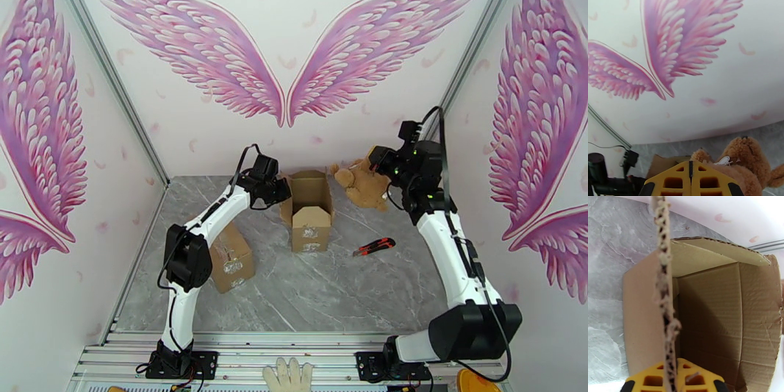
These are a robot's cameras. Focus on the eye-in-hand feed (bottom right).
> how far away is the spot at pixel (x=644, y=203) from the camera in this shot
a. 27.0 centimetres
b. 44.1 centimetres
c. 72.1 centimetres
a
> the spot at pixel (x=753, y=228) further than 20 centimetres from cam
a. Yes
b. No
a
> Which sits in front relative to the camera, the spot at pixel (x=764, y=361) or the spot at pixel (x=596, y=322)?
a. the spot at pixel (x=596, y=322)
b. the spot at pixel (x=764, y=361)
b
> closer to camera: the spot at pixel (x=609, y=204) or the spot at pixel (x=762, y=352)?
a. the spot at pixel (x=609, y=204)
b. the spot at pixel (x=762, y=352)
b
> Give me the depth of the spot at pixel (x=758, y=227).
a. 80.0 centimetres
b. 20.3 centimetres
c. 40.3 centimetres
d. 10.2 centimetres
c
